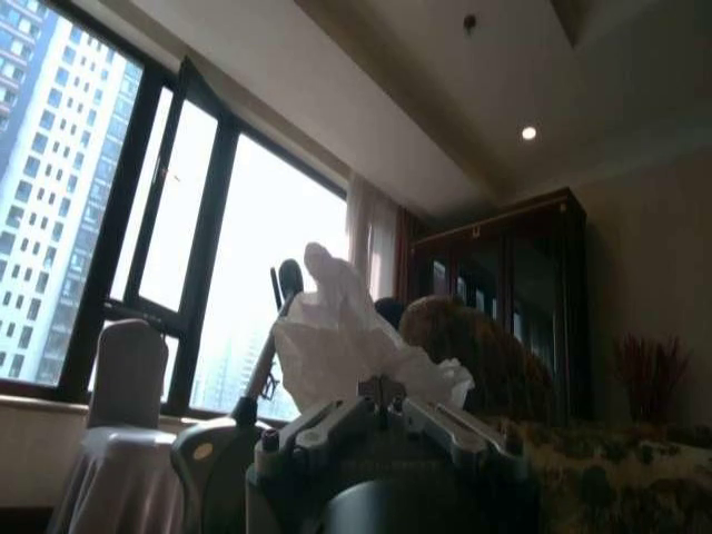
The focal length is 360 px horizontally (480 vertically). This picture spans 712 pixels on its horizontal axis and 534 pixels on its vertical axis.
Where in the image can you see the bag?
(345,344)

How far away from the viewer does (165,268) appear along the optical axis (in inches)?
99.58

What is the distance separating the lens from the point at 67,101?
89.72 inches

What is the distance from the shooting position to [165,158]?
7.772ft

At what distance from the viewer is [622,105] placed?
2557 mm

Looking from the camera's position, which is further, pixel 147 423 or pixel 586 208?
pixel 586 208

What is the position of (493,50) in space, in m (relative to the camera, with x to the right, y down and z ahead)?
(0.882, -1.093, 2.382)

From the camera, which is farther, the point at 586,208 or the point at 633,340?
the point at 586,208

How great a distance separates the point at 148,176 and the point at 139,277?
660 mm

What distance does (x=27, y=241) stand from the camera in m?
2.084

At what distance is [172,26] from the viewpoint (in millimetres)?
2431

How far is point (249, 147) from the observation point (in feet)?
10.320

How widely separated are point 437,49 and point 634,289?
1.879m

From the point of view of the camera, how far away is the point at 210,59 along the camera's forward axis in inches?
103.26

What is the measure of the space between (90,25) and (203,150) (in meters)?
0.877

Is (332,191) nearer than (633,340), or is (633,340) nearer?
(633,340)

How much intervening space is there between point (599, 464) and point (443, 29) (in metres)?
2.237

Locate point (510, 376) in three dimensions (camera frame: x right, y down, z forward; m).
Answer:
(0.522, 0.276, 1.256)
